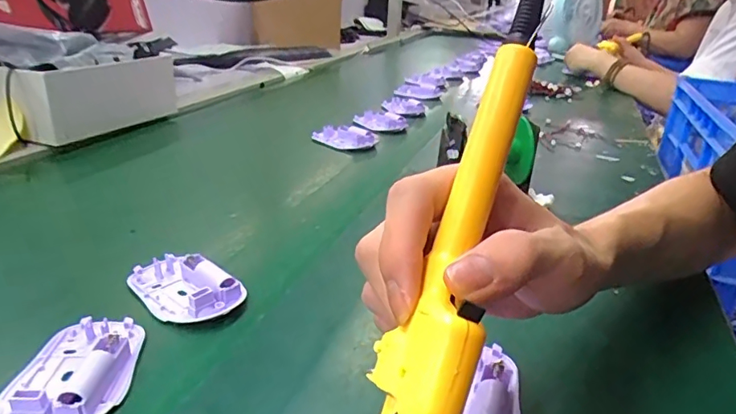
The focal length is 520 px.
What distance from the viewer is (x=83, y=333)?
0.326 metres

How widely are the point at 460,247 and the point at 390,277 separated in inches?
1.13

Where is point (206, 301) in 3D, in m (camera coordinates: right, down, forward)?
(-0.108, 0.064, 0.352)

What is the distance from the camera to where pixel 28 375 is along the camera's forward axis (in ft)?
0.960

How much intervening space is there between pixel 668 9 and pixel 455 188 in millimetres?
1763

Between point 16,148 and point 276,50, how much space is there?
2.260 feet

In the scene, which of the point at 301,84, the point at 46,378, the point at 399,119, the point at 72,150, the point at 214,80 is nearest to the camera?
the point at 46,378

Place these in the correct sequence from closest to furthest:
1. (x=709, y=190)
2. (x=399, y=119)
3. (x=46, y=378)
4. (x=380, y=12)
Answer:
(x=46, y=378), (x=709, y=190), (x=399, y=119), (x=380, y=12)

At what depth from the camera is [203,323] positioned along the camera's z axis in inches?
13.54

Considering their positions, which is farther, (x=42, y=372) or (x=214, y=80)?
(x=214, y=80)

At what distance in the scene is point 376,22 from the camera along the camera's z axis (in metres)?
1.987

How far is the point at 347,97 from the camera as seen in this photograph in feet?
4.368

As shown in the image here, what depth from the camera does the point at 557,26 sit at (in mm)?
1412

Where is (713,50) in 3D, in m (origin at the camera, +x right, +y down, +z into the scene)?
(0.627, -0.285, 0.949)

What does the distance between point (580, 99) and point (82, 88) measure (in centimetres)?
83.8

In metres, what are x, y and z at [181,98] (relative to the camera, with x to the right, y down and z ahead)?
(-0.298, -0.175, 0.839)

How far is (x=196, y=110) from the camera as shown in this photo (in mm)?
820

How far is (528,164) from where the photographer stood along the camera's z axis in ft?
1.666

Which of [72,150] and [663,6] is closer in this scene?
[72,150]

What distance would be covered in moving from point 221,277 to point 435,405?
25.5cm

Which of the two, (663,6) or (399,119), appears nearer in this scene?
(399,119)

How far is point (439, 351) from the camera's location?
0.166 meters

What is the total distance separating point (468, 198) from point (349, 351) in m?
0.163
